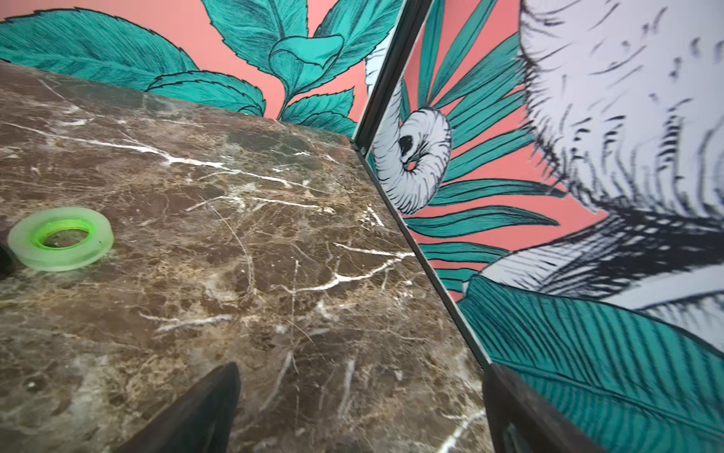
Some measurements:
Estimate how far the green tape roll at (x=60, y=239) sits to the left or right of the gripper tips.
Left: 22.7 cm
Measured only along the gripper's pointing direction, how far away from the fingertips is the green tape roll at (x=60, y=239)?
11.4 cm
